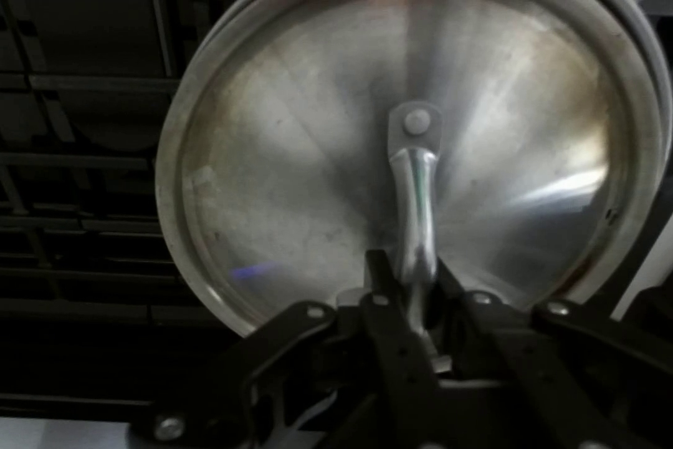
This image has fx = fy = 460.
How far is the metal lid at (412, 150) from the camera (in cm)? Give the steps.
Actual size ≈ 18.2 cm
Opposite edges: (157, 176), (662, 126)
Size in the image = sqrt((662 - 157)^2 + (176 - 126)^2) = 507 px
Depth = focal length * actual size / size in the image = 460 * 18.2 / 507 = 16.5 cm
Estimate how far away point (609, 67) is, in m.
0.150
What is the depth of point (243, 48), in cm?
15.3
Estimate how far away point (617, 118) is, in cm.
16.1
